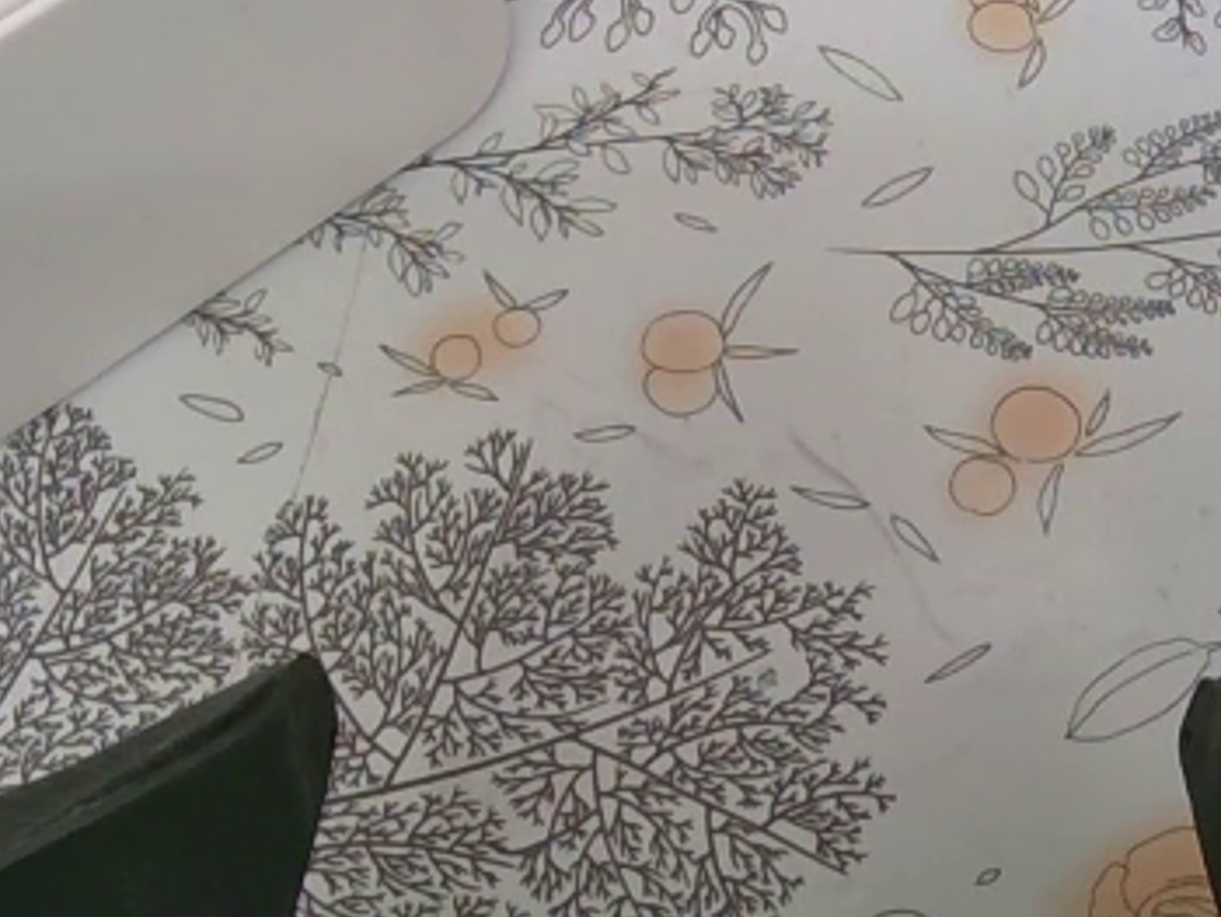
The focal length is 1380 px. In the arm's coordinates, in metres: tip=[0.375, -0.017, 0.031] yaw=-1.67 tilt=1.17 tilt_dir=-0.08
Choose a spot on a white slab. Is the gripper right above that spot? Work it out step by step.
White slab: pixel (33, 47)
Spot straight below the gripper: (760, 733)
Gap right in the image: about -0.069 m
Gap up in the image: about 0.058 m
Image right, in the arm's axes = (cos(yaw), sin(yaw)) = (cos(-1.67), sin(-1.67)) = (-0.099, -0.995)
Image up, in the arm's axes = (-sin(yaw), cos(yaw)) = (0.995, -0.099)
Move = gap right * image right + gap up * image up = -0.069 * (-0.099, -0.995) + 0.058 * (0.995, -0.099) = (0.065, 0.063) m
Goal = tip + move = (0.375, -0.017) + (0.065, 0.063) = (0.440, 0.046) m
Length of the move = sqrt(0.065^2 + 0.063^2) = 0.091 m
Lined up (within 0.02 m)? 0.091 >= 0.02, so no
